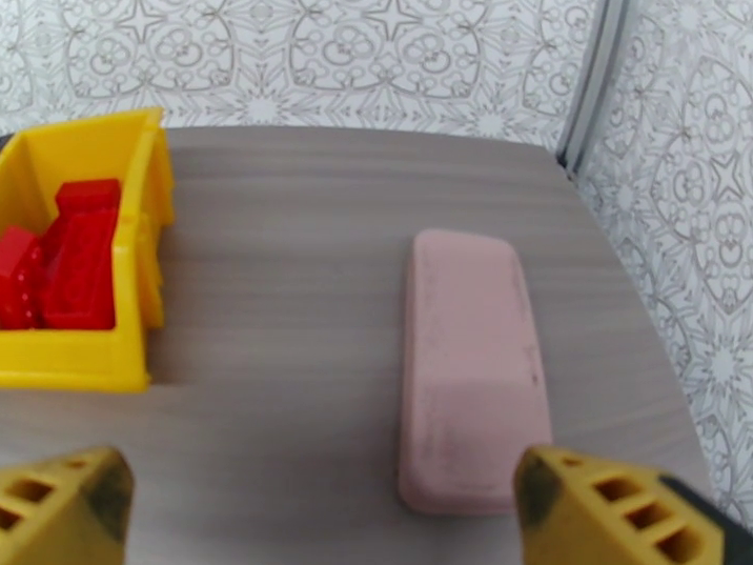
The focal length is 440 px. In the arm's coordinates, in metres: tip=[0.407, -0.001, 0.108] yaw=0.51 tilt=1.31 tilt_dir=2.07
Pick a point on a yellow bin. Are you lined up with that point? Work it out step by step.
Yellow bin: at (48, 366)
Where the gripper would land if it went straight down: (329, 550)
Gap right in the picture ≈ -0.131 m
Gap up in the picture ≈ 0.059 m
Picture right, in the arm's axes = (cos(yaw), sin(yaw)) = (cos(0.51), sin(0.51)) = (0.873, 0.488)
Picture up, in the arm's axes = (-sin(yaw), cos(yaw)) = (-0.488, 0.873)
Move = gap right × picture right + gap up × picture up = -0.131 × (0.873, 0.488) + 0.059 × (-0.488, 0.873) = (-0.143, -0.012) m
Target = tip + move = (0.407, -0.001) + (-0.143, -0.012) = (0.264, -0.013) m
Length of the move = √((-0.143)² + (-0.012)²) = 0.144 m
Lined up (within 0.02 m)? 0.144 ≥ 0.02, so no
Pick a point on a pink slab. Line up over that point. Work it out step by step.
Pink slab: at (469, 361)
Where the gripper would land if it went straight down: (329, 550)
Gap right in the picture ≈ 0.066 m
Gap up in the picture ≈ 0.079 m
Picture right, in the arm's axes = (cos(yaw), sin(yaw)) = (cos(0.51), sin(0.51)) = (0.873, 0.488)
Picture up, in the arm's axes = (-sin(yaw), cos(yaw)) = (-0.488, 0.873)
Move = gap right × picture right + gap up × picture up = 0.066 × (0.873, 0.488) + 0.079 × (-0.488, 0.873) = (0.019, 0.101) m
Target = tip + move = (0.407, -0.001) + (0.019, 0.101) = (0.426, 0.100) m
Length of the move = √(0.019² + 0.101²) = 0.103 m
Lined up before moving (within 0.02 m)? 0.103 ≥ 0.02, so no
